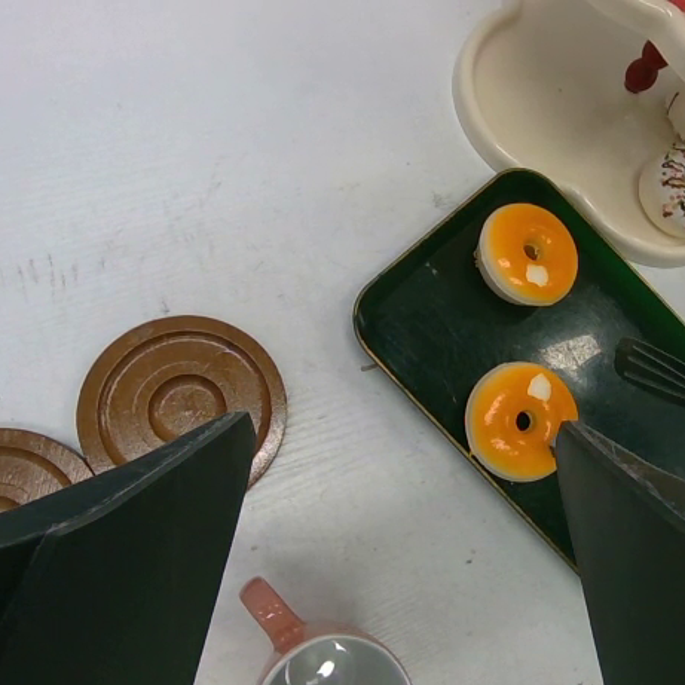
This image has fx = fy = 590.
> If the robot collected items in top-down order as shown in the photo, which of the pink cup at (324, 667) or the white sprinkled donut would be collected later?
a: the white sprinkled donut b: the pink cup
b
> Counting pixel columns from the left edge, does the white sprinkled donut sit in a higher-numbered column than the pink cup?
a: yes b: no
a
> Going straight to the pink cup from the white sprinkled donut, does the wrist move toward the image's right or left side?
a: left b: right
a
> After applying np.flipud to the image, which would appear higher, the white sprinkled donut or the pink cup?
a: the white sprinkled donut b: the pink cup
b
